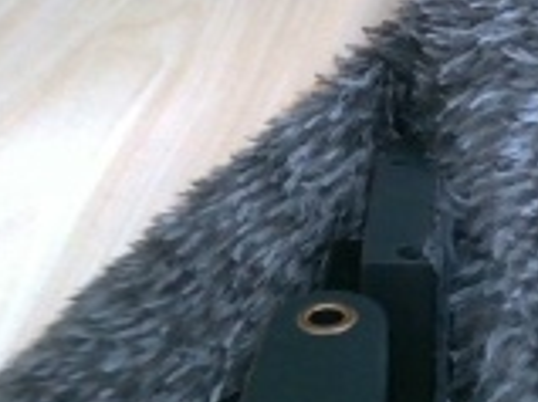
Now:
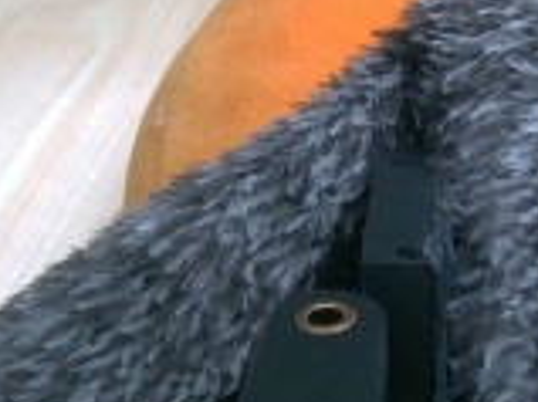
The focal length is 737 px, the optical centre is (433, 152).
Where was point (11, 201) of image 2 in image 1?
[97, 190]
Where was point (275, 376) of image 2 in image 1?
on the gripper
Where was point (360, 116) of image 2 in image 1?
moved
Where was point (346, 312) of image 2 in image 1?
on the gripper
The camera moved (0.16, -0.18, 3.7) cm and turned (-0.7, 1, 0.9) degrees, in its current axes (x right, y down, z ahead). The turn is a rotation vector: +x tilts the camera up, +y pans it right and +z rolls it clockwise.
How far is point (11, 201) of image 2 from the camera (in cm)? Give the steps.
Match in image 1: (97, 190)
Lens distortion: small
With the camera's turn undone = (97, 190) rotated by (0.7, -1, -0.9) degrees = (82, 187)
Shift in x = 82 - 11 = 71 px
Pixels from centre = 82 - 433 = -351 px
Depth = (focal length × move right - pixels from centre × move ahead) / shift = (737 × 0.16 - (-351) × 3.7) / 71 = (117.92 - (-1298.7)) / 71 = 1416.62 / 71 = 20.0 cm
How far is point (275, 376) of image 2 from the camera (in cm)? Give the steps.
Match in image 1: it moves with the camera, so can't triangulate
Depth ≈ 6.2 cm
